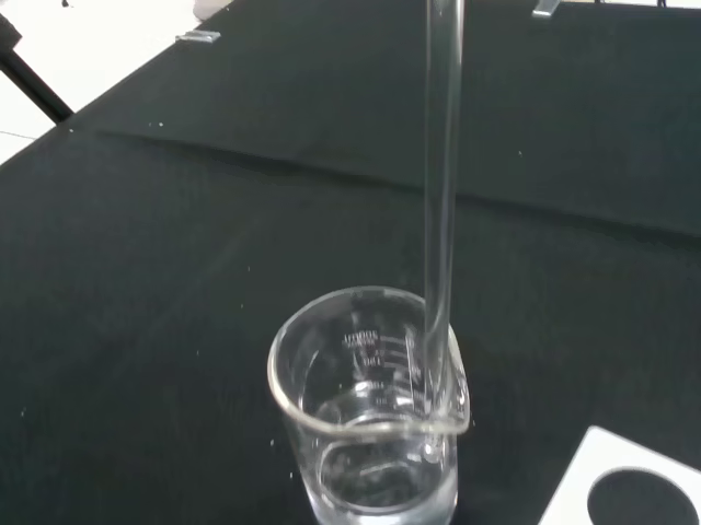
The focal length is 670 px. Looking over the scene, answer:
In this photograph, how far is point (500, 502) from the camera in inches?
11.51

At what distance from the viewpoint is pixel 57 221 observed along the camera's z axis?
1.583 feet

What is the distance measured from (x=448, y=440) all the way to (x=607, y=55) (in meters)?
0.442

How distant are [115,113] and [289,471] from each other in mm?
404

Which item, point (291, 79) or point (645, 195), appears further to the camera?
point (291, 79)

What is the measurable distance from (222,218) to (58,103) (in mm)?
253

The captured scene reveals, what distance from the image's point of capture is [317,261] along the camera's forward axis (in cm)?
42.1

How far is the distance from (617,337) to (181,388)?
0.231 meters

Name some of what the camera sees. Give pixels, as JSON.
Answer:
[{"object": "glass rod", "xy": [440, 219]}]

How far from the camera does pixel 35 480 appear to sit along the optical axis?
0.326 metres

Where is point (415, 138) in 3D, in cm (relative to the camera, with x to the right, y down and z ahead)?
(4.7, -9.6, 51.3)

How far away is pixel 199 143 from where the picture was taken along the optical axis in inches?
21.28

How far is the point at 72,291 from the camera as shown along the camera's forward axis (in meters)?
0.425

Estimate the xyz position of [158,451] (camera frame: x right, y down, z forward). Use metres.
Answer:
(-0.096, 0.093, 0.331)

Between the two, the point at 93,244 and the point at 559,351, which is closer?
the point at 559,351

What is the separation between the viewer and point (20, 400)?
364 mm

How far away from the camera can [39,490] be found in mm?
322

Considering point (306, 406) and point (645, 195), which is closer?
point (306, 406)
